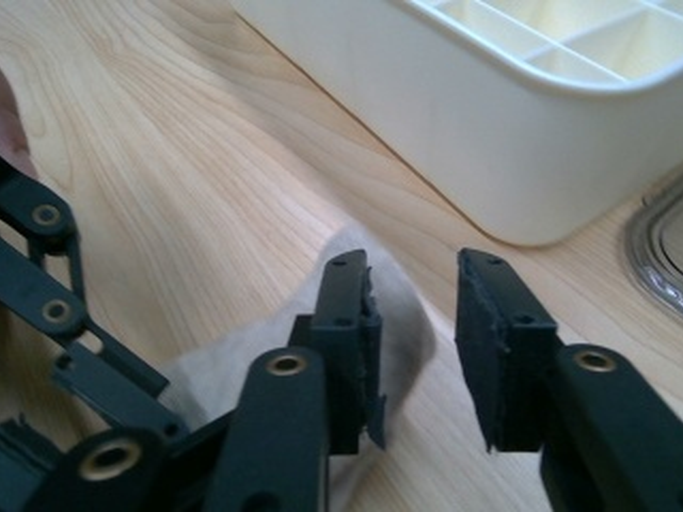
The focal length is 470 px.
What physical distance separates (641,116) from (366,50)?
10.9 cm

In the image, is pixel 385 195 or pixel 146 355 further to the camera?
pixel 385 195

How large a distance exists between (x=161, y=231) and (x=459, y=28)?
0.139 meters

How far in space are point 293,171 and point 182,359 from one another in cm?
10.0

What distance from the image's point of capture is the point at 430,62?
15.8 cm

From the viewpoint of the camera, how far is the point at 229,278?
0.181m

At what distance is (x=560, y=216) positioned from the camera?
6.38 inches

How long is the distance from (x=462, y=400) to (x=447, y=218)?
0.078 m

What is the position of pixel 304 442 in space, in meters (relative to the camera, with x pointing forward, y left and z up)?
(0.050, 0.004, -0.020)

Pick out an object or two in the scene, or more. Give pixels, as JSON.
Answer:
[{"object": "sock", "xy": [237, 363]}]

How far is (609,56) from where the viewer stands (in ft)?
0.686

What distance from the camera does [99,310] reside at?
0.574 ft

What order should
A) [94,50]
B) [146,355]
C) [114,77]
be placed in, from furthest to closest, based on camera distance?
1. [94,50]
2. [114,77]
3. [146,355]

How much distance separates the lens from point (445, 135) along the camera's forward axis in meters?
0.172

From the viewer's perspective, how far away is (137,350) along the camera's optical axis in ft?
0.536

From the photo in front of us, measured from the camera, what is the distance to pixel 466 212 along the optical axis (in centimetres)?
18.7

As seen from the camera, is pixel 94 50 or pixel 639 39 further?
pixel 94 50

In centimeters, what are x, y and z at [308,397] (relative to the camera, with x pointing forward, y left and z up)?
(5.7, 0.4, -1.7)
